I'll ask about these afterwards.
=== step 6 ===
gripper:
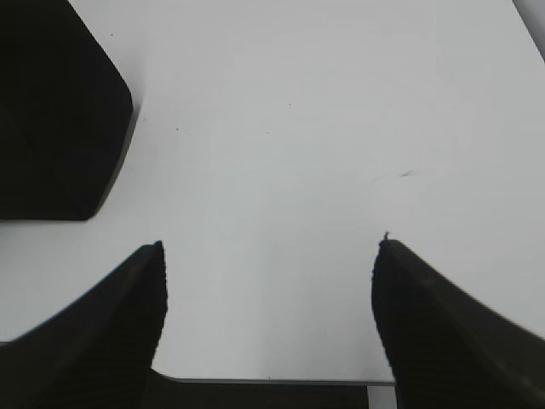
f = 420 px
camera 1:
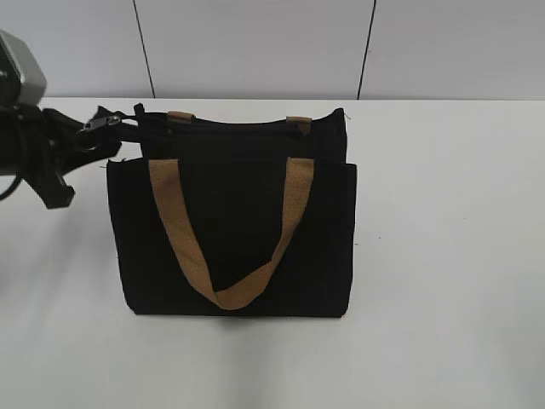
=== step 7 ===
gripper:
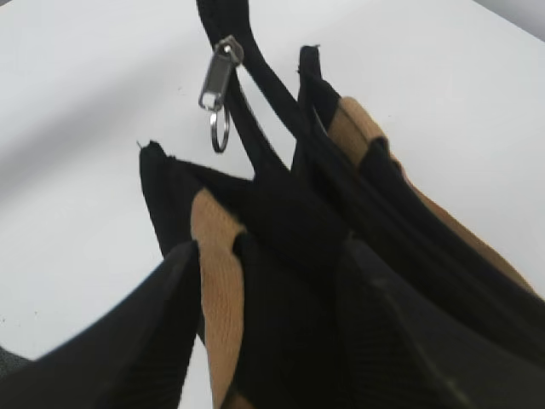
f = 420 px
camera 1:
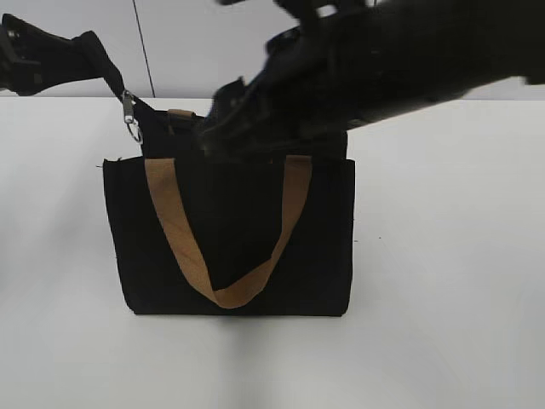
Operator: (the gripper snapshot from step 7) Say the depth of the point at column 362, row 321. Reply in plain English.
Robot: The distance between the camera and the point at column 362, row 321 comes out to 9.9 centimeters.
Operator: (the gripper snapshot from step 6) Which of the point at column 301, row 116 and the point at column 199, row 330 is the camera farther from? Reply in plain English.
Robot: Of the point at column 301, row 116 and the point at column 199, row 330, the one with the larger depth is the point at column 301, row 116.
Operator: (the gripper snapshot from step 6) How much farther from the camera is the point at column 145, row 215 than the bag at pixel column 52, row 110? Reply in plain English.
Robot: Along the depth axis, the point at column 145, row 215 lies beyond the bag at pixel column 52, row 110 by 5.8 centimeters.
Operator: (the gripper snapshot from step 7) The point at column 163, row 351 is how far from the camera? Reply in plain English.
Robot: The point at column 163, row 351 sits 8.5 centimeters from the camera.
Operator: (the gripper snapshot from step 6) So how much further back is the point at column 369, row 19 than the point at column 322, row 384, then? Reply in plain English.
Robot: The additional distance from the camera to the point at column 369, row 19, beyond the point at column 322, row 384, is 23.6 centimeters.
